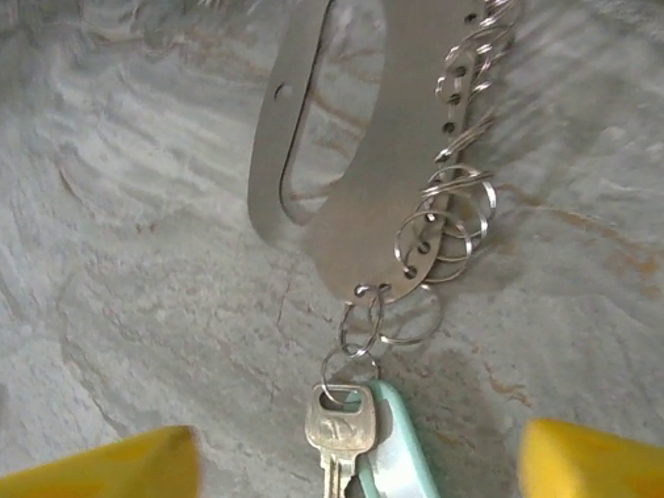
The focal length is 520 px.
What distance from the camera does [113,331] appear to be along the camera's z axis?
208mm

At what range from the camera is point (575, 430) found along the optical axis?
84 mm

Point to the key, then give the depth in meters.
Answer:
[335,446], 0.152 meters

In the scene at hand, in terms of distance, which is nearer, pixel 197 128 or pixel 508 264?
pixel 508 264

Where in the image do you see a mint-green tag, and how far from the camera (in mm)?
[395,484], 141 mm

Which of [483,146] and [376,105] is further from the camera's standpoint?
[376,105]

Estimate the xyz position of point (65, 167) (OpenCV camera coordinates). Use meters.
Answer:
(-0.128, -0.039, 0.251)

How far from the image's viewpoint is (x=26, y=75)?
28.8 centimetres

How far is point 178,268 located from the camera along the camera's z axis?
20.2cm

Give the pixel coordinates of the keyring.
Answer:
(412, 96)

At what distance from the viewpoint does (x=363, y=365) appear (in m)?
0.16

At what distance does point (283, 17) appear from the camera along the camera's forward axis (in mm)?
213

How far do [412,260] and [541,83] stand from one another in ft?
0.22

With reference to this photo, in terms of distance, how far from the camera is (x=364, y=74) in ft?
0.61

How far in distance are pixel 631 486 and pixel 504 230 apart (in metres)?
0.09

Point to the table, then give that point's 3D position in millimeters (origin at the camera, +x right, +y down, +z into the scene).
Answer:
[629,188], at (82, -17, 137)

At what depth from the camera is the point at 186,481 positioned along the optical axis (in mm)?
89

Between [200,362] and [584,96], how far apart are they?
0.15 metres

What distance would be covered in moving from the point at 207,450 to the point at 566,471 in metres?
0.13

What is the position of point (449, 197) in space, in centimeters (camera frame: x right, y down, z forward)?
(3.7, -1.6, 16.0)

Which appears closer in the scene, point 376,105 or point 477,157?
point 477,157
